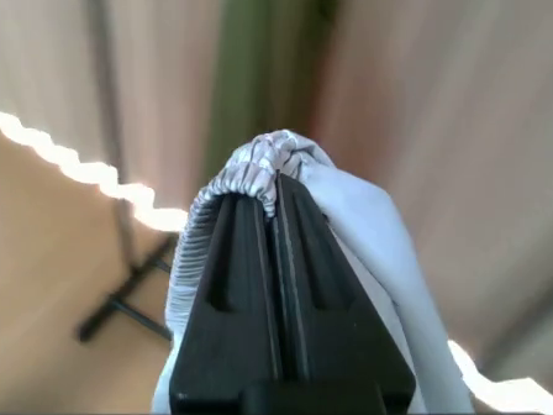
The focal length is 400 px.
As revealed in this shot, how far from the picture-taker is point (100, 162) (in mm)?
1119

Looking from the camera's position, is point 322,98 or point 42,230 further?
point 42,230

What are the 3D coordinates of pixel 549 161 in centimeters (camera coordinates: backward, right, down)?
(-68.4, 43.6, -7.5)

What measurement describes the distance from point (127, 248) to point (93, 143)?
1.006ft

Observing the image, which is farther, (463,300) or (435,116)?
(463,300)

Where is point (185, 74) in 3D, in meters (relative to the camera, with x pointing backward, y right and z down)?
(-0.797, -0.184, -0.269)

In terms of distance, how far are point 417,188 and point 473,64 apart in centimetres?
25.1

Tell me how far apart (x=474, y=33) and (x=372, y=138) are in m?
0.231

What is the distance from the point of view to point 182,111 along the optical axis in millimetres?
867

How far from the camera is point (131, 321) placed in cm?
93.1

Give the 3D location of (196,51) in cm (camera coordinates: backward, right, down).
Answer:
(-75.4, -15.3, -29.9)

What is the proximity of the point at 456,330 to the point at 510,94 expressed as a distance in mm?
622

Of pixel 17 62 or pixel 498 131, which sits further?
pixel 17 62

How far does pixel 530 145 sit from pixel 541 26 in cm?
18.8

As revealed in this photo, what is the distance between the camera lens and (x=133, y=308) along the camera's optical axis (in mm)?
954

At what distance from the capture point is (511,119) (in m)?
0.658

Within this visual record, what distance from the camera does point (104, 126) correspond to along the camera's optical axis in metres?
0.980

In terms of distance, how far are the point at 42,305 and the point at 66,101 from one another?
0.520 m

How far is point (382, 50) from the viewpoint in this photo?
65.1 centimetres

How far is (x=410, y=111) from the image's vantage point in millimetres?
707

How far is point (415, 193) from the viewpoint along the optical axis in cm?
81.1
